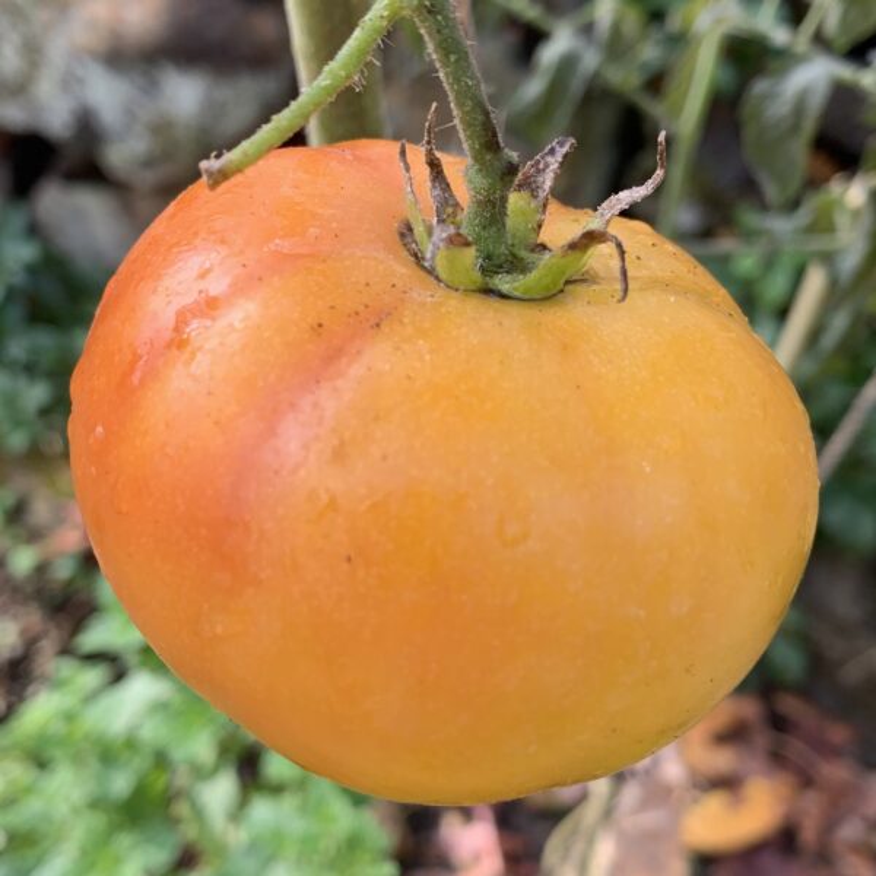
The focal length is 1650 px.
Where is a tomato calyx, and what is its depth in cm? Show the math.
Position in the image: (521, 227)
Edges: (399, 229), (659, 186)
Span in pixels = √((659 − 399)² + (229 − 186)²) = 264 px
Real span ≈ 3.1 cm
Distance = focal length × real span / span in pixels = 1650 × 3.1 / 264 = 19.4 cm
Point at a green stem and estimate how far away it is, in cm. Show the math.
Position in the image: (691, 127)
Edges: (663, 232), (719, 24)
Span in pixels = √((719 − 663)² + (232 − 24)²) = 215 px
Real span ≈ 4.8 cm
Distance = focal length × real span / span in pixels = 1650 × 4.8 / 215 = 36.8 cm
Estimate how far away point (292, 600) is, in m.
0.183
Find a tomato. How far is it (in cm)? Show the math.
Position in the image: (432, 486)
Edges: (82, 364), (783, 609)
Span in pixels = √((783 − 82)² + (609 − 364)²) = 743 px
Real span ≈ 8.4 cm
Distance = focal length × real span / span in pixels = 1650 × 8.4 / 743 = 18.7 cm
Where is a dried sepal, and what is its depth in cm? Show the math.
Position in the image: (440, 180)
Edges: (432, 104), (454, 227)
Span in pixels = √((454 − 432)² + (227 − 104)²) = 125 px
Real span ≈ 1.5 cm
Distance = focal length × real span / span in pixels = 1650 × 1.5 / 125 = 19.8 cm
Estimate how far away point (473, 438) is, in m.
0.182
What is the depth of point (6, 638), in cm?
55.2
